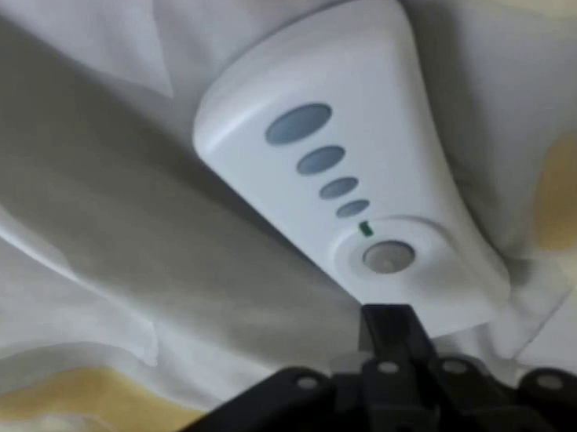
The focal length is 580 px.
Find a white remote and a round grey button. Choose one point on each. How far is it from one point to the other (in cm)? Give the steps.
White remote: at (393, 153), depth: about 14.5 cm
Round grey button: at (388, 258), depth: about 17.3 cm
Offset in the image plane: about 2.6 cm
Depth offset = 17.3 - 14.5 = 2.8 cm
Straight-line distance = sqrt(offset in the image plane^2 + depth offset^2) = sqrt(2.6^2 + 2.8^2) = 3.8 cm
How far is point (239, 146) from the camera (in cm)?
14.5
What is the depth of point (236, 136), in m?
0.143
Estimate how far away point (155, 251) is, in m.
0.170
